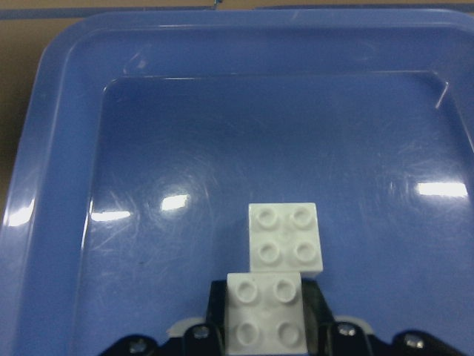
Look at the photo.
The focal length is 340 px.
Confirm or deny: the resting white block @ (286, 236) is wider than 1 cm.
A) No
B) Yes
B) Yes
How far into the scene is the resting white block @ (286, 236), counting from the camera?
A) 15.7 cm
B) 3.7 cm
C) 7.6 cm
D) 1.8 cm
A) 15.7 cm
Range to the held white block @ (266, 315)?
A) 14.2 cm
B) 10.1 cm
A) 14.2 cm
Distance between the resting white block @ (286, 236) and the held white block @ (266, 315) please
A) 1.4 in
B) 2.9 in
A) 1.4 in
